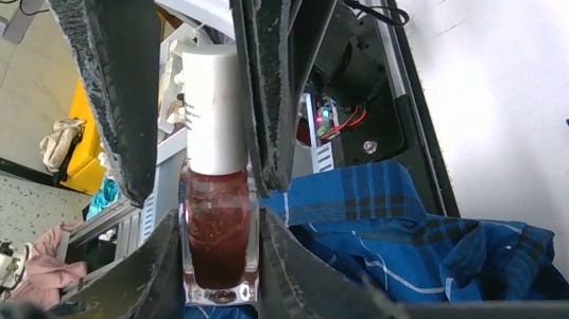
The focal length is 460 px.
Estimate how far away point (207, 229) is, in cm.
11.3
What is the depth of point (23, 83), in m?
2.71
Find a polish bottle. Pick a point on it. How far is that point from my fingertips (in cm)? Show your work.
Where the fingertips would meet: pixel (225, 214), depth ~ 14.9 cm
Polish bottle: pixel (217, 192), depth ~ 11.4 cm
Forward = object depth - fingertip depth = 11.4 - 14.9 = -3.5 cm
Right of the fingertips ~ -0.2 cm
Down from the fingertips ~ -1.0 cm
Straight-line distance = sqrt(forward**2 + right**2 + down**2) = sqrt((-3.5)**2 + (-0.2)**2 + (-1.0)**2) = 3.6 cm
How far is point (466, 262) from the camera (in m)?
0.24
